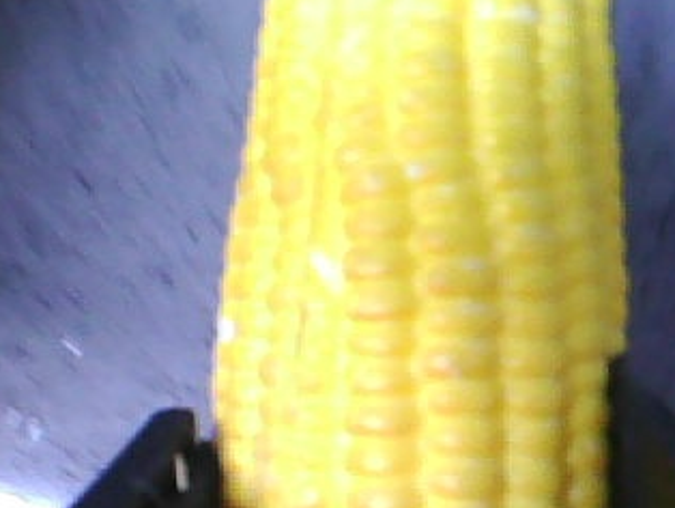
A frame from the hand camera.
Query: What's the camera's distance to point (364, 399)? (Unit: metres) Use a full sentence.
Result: Point (364, 399) appears at a camera distance of 0.095 m.
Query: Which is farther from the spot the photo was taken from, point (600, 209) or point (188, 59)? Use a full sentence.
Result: Looking at point (600, 209) and point (188, 59), the one further back is point (188, 59).
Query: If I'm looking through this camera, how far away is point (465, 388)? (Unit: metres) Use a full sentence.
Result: From where the picture was taken, point (465, 388) is about 0.094 m away.
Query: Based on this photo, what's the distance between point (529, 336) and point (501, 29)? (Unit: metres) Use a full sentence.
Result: Measured in 3D, the distance from point (529, 336) to point (501, 29) is 0.031 m.
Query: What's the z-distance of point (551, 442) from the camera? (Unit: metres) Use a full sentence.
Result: Measured from the camera, point (551, 442) is 0.098 m away.
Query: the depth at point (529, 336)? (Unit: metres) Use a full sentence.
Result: The z-distance from the camera to point (529, 336) is 0.097 m.
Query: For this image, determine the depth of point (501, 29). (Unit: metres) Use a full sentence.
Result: The image puts point (501, 29) at a depth of 0.104 m.
